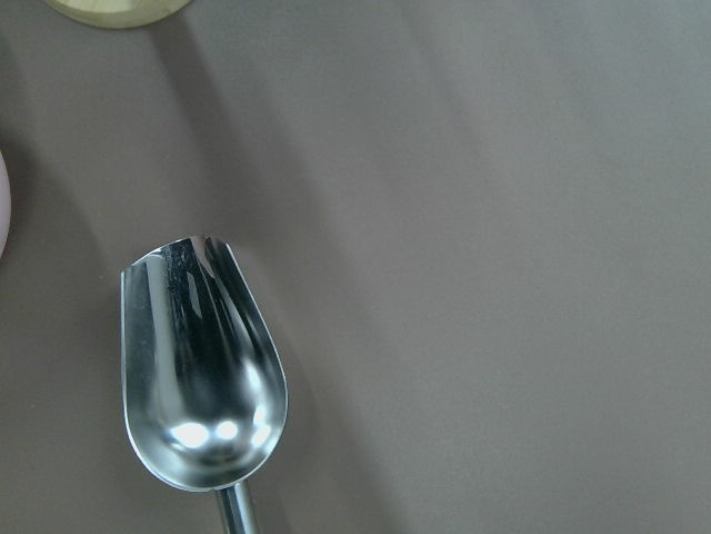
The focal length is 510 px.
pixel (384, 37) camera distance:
0.31 metres.
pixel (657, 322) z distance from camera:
0.31 metres.
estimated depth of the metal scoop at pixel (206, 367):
0.30 metres.
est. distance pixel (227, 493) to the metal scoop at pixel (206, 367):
0.07 metres.
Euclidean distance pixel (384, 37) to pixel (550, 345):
0.21 metres.
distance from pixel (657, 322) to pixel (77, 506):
0.39 metres.
